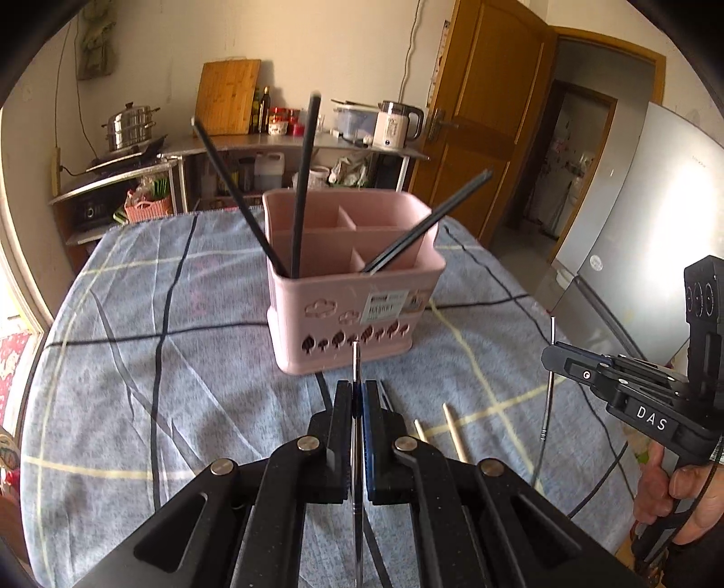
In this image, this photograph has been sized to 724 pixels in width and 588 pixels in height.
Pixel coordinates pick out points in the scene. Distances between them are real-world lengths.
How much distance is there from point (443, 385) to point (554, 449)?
0.158 m

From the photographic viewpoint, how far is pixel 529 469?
0.208 m

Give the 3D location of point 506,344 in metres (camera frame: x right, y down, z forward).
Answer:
(0.190, 0.036, 0.323)

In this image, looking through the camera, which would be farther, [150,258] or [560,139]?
[560,139]

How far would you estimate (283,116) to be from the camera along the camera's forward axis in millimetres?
1119

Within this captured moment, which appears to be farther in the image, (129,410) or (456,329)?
(456,329)

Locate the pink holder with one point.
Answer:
(344,290)

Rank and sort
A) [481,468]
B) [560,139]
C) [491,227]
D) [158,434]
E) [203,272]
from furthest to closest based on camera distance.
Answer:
[560,139] > [491,227] > [203,272] > [158,434] > [481,468]

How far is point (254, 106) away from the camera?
3.409 ft

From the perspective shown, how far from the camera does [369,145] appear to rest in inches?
42.82

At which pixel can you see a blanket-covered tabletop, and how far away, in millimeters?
[136,317], 253 millimeters

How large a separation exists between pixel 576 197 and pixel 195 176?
4188 mm

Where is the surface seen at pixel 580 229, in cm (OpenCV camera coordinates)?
(214.6, -84.3, 195.9)

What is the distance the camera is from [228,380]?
23.1cm

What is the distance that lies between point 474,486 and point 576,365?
0.131 m

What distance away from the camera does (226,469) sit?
0.212 ft

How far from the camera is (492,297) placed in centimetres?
40.4

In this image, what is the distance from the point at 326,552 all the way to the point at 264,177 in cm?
152.0

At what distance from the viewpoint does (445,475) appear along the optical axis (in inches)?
2.56
